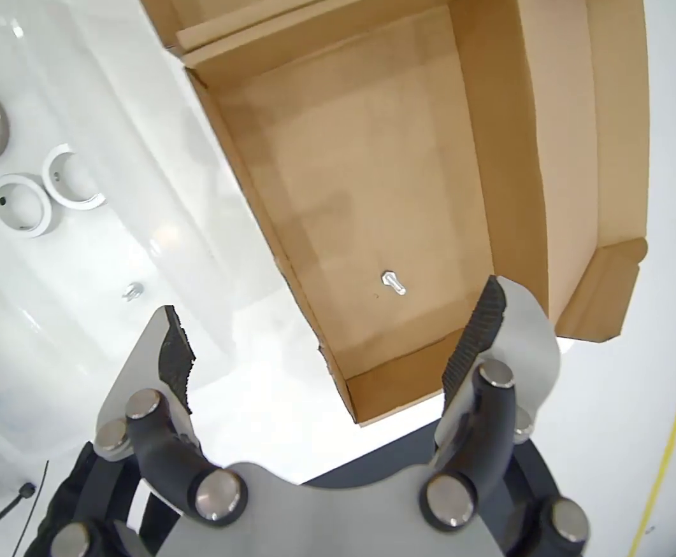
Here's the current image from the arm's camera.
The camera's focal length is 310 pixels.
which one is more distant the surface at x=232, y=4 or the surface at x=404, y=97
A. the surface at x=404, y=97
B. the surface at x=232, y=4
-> A
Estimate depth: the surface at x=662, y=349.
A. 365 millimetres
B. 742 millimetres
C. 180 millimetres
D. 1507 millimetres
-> D
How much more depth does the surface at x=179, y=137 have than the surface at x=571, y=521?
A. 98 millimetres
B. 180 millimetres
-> B
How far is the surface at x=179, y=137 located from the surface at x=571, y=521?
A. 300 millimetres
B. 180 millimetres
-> A
